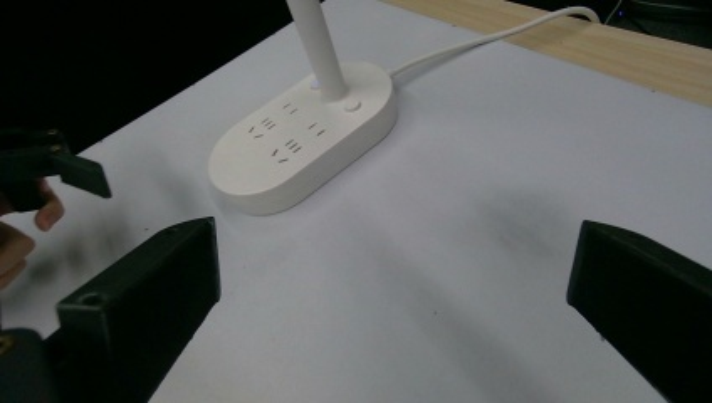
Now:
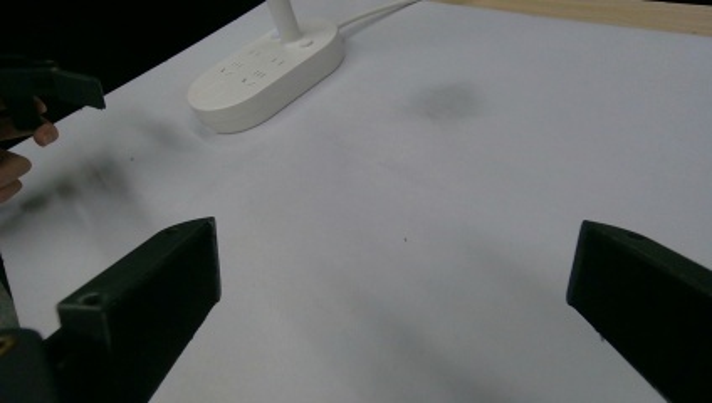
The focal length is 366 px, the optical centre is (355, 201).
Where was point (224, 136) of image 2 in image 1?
[249, 217]
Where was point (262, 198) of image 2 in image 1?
[290, 332]
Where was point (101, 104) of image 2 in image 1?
[105, 193]
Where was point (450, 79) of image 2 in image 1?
[533, 183]
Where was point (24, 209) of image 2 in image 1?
[33, 278]
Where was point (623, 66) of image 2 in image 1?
out of view
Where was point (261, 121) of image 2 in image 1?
[293, 205]
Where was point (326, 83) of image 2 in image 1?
[373, 156]
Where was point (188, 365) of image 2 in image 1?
out of view
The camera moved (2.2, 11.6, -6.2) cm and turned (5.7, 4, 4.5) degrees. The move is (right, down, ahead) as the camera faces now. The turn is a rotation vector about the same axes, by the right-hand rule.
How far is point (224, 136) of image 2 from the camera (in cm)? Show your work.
Match in image 1: (249, 217)
Lens distortion: small
With the camera's turn undone = (249, 217) rotated by (-5.7, -4, -4.5) degrees = (223, 264)
Parallax in y = 264 - 136 = 128 px
Pixels from centre = 264 - 201 = 63 px
Depth = (focal length * move down - pixels from centre * move ahead) / parallax = (366 * 11.6 - 63 * (-6.2)) / 128 = (4245.6 - (-390.6)) / 128 = 4636.2 / 128 = 36.2 cm
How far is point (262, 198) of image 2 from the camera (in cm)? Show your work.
Match in image 1: (290, 332)
Lens distortion: small
With the camera's turn undone = (290, 332) rotated by (-5.7, -4, -4.5) degrees = (272, 383)
Parallax in y = 383 - 198 = 185 px
Pixels from centre = 383 - 201 = 182 px
Depth = (focal length * move down - pixels from centre * move ahead) / parallax = (366 * 11.6 - 182 * (-6.2)) / 185 = (4245.6 - (-1128.4)) / 185 = 5374 / 185 = 29.0 cm
